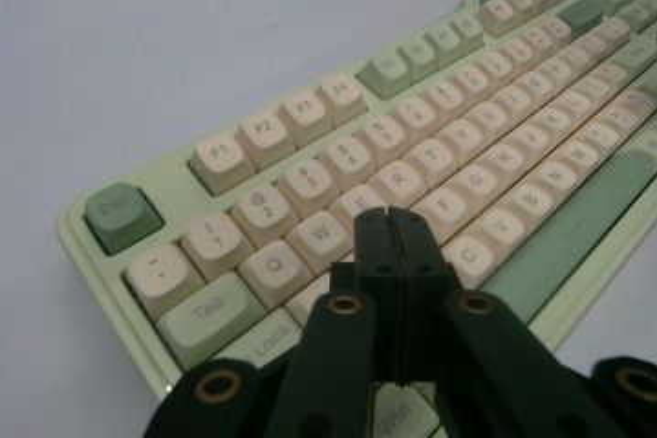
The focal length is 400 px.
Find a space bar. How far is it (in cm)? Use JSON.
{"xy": [527, 277], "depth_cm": 13.4}
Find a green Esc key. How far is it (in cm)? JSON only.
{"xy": [121, 217], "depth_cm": 12.4}
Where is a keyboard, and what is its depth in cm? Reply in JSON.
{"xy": [509, 125], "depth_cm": 17.8}
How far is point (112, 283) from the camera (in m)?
0.12
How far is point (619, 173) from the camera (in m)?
0.16
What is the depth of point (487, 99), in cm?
18.1
